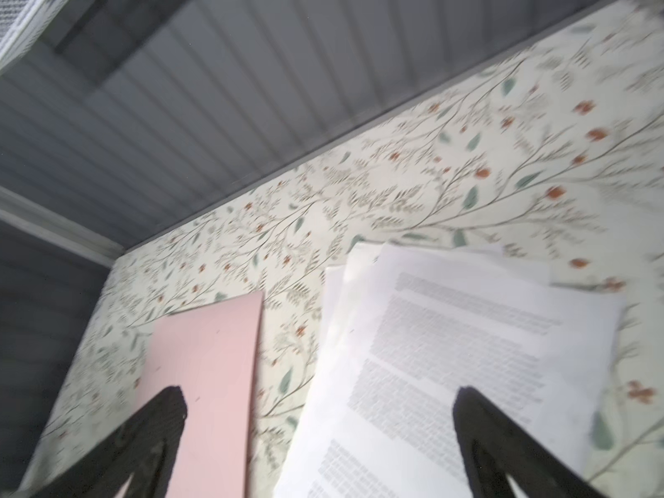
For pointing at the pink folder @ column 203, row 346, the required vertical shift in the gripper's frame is down.
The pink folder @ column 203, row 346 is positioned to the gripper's left.
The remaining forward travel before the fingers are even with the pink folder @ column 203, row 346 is 26.8cm.
